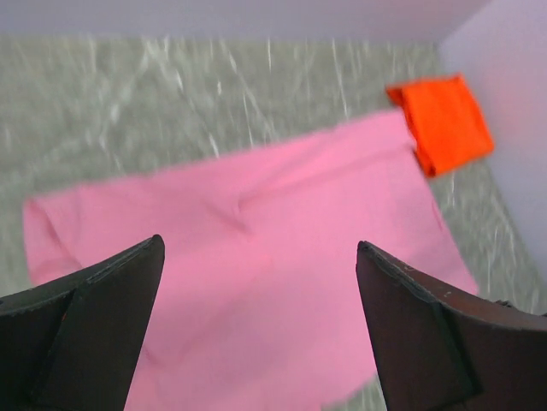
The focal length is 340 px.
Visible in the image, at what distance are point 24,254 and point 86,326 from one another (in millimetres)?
332

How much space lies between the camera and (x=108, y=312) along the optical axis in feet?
0.329

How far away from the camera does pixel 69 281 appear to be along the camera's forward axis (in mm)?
94

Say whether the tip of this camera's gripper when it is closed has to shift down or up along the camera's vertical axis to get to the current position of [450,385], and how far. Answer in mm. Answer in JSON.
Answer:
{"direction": "down", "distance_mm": 20}

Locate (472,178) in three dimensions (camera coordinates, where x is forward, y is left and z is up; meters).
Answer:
(0.730, -0.440, 0.064)

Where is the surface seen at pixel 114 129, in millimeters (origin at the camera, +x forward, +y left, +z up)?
(424, 201, 99)

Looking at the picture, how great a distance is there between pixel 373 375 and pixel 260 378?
0.181 metres

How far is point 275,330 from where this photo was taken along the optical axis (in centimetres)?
43.7

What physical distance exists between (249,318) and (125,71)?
0.370 meters

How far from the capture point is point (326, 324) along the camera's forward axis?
0.472 meters

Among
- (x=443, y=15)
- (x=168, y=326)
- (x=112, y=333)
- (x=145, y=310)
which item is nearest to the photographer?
(x=112, y=333)

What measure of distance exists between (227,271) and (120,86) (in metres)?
0.284

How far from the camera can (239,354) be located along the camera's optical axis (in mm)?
408

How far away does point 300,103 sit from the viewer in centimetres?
57.4

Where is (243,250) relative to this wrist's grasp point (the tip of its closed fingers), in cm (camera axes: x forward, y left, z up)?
(29.9, 3.3, -3.9)

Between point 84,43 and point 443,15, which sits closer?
point 84,43

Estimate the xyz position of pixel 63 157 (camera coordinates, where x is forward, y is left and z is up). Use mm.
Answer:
(389, 245, 58)

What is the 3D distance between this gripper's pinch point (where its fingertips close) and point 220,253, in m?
0.294

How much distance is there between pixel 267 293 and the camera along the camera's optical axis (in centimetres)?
44.6

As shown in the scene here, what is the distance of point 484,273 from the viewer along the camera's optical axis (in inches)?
25.78

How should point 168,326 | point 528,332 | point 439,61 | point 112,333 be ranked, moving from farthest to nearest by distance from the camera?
point 439,61 > point 168,326 > point 112,333 > point 528,332

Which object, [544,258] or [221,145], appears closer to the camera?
[221,145]

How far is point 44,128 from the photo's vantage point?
0.389 m

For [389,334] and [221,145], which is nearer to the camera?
[389,334]

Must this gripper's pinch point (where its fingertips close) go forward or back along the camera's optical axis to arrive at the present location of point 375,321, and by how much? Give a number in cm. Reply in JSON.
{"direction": "back", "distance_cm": 2.8}

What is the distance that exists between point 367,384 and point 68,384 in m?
0.482
